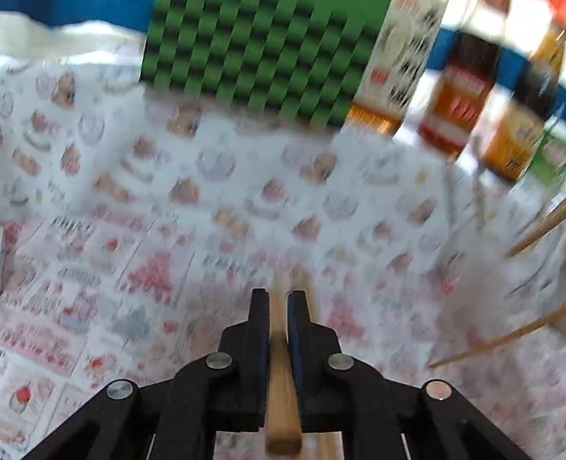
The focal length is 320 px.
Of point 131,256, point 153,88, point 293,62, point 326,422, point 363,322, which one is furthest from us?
point 363,322

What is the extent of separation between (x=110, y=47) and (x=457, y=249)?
0.453 m

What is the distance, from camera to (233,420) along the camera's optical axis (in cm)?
6.3

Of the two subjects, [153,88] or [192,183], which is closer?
[153,88]

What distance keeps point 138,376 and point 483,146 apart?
0.454m

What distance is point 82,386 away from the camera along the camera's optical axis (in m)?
0.155

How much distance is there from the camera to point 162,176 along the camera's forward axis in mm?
290

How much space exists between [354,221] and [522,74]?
0.292 m

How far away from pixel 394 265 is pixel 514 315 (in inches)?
8.62

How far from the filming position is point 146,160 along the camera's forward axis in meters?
0.279

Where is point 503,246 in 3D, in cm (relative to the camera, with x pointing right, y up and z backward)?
(30.3, -2.6, -36.4)

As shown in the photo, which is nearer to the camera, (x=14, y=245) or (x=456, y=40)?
(x=14, y=245)

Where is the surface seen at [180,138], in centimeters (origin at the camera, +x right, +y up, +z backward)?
(-9.2, 8.3, -26.9)

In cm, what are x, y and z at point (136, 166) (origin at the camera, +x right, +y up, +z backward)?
(-14.1, 6.1, -28.2)

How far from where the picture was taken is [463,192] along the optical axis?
318mm

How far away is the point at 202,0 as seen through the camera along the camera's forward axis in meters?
0.181

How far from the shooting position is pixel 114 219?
293mm

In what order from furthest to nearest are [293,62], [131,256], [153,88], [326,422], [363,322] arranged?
[363,322] > [131,256] > [153,88] > [293,62] > [326,422]

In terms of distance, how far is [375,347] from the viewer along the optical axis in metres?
0.264

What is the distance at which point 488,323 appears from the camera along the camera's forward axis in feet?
1.113

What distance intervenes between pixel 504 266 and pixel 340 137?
21.5cm

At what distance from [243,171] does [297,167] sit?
1.99 inches
